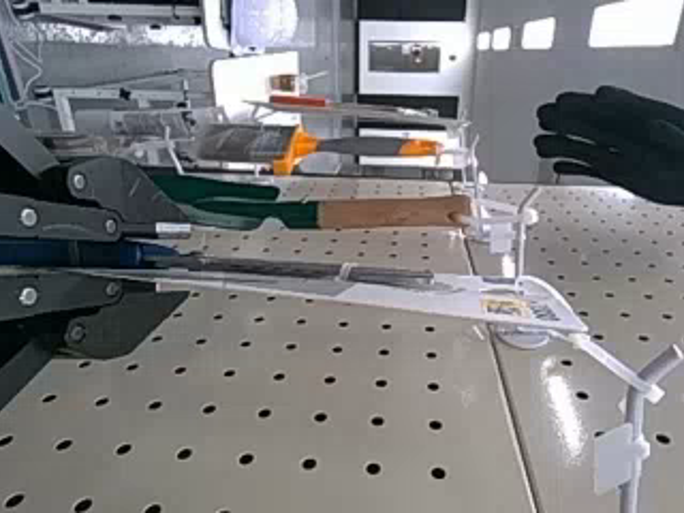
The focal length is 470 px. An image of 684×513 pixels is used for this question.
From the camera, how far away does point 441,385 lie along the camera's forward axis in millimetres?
257

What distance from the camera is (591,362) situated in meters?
0.270

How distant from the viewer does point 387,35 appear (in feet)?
11.747

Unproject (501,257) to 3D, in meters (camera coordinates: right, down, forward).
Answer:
(0.144, 0.001, 0.411)

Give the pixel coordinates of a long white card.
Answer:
(492, 308)

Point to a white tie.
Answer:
(616,362)

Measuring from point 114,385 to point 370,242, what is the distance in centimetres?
25.5

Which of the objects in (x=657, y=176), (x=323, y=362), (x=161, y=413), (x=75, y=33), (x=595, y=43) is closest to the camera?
(x=161, y=413)

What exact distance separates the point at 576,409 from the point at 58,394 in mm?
276

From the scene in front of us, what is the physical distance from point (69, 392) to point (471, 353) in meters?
0.229

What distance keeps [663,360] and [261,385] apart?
0.656ft

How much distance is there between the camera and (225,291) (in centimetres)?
36.6

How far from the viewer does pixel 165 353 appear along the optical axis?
292 mm

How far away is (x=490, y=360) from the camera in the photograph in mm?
276

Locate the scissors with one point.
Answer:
[321, 268]

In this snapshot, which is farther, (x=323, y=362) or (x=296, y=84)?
(x=296, y=84)

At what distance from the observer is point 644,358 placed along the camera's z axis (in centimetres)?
27.0

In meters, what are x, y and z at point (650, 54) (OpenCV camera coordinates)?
(1.583, -1.038, 2.248)

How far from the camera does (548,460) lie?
20.6cm

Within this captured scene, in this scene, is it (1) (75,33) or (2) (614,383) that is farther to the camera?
(1) (75,33)

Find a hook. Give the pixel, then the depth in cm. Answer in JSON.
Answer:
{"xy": [635, 426], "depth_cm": 12.1}
